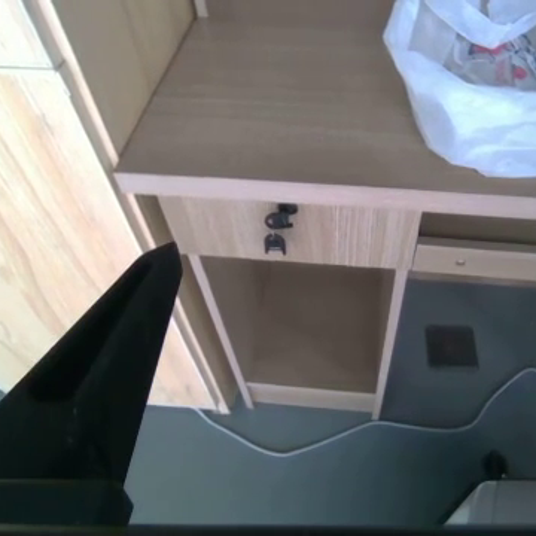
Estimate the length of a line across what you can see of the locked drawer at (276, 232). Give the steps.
Real size ≈ 28.5 cm
Endpoints: (170, 226), (414, 240)
Size in pixels = √((414 − 170)² + (240 − 226)²) = 244 px
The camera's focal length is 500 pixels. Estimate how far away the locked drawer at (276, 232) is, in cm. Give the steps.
Distance from the camera = focal length × real size / size in pixels = 500 × 28.5 / 244 = 58.4 cm
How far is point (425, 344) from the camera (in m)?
1.141
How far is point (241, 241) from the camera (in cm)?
58.8
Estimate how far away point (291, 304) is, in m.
1.065
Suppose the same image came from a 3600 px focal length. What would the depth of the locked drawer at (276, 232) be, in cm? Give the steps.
Distance from the camera = focal length × real size / size in pixels = 3600 × 28.5 / 244 = 420.5 cm
